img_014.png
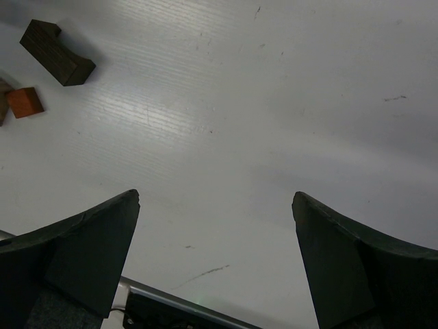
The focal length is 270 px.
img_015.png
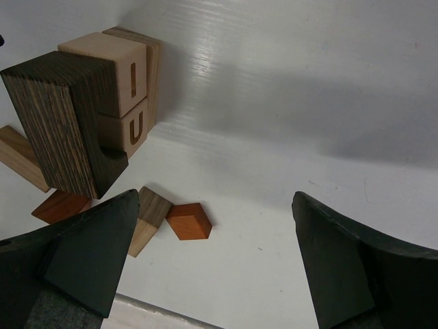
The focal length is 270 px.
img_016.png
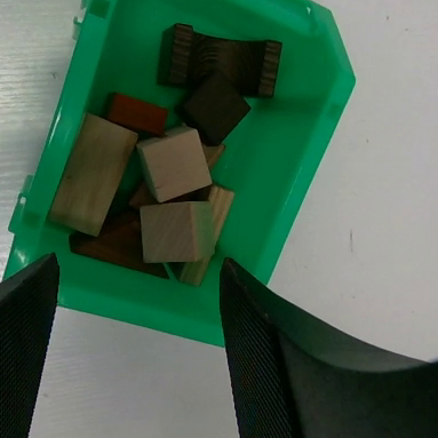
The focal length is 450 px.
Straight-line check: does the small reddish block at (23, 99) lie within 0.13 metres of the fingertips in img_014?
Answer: No
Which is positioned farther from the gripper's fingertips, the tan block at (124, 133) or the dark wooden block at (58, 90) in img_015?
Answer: The dark wooden block
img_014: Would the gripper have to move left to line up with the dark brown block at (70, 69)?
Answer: Yes
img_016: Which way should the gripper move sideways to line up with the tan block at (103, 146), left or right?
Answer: Left
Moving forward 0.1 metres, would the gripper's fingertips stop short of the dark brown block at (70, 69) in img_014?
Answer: Yes
